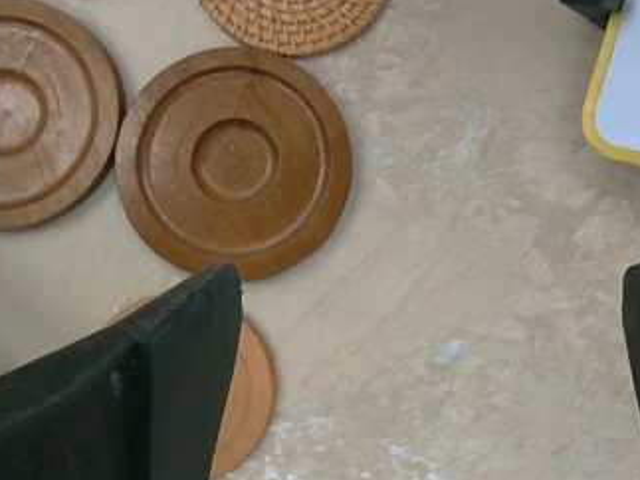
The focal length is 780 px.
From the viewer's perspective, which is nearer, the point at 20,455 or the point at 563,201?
the point at 20,455

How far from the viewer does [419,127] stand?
37.4 cm

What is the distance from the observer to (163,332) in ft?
0.375

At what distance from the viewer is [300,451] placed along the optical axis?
14.97 inches

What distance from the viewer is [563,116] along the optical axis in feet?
1.204

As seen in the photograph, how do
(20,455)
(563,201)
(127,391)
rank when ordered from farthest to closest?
(563,201) > (127,391) > (20,455)

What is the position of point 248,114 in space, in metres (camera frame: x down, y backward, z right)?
(-0.060, -0.373, -0.033)

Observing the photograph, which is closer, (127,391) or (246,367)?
(127,391)

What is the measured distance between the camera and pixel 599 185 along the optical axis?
366 mm

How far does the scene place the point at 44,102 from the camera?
38.3 cm

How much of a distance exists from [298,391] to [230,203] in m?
0.095

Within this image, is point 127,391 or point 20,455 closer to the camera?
point 20,455

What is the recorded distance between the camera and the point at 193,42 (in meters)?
0.383

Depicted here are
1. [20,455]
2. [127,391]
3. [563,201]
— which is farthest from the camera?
[563,201]

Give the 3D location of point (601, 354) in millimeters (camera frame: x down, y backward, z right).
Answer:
(56, -366, 137)

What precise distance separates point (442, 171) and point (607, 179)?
0.081 m

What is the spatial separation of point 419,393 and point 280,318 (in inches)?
2.97

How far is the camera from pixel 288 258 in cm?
37.0

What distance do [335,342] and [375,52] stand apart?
14.1cm

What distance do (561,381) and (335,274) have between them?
4.76 inches

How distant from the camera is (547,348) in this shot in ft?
1.210

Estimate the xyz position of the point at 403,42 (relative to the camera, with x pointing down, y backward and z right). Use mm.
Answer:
(-96, -374, 41)

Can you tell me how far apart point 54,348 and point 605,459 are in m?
0.268
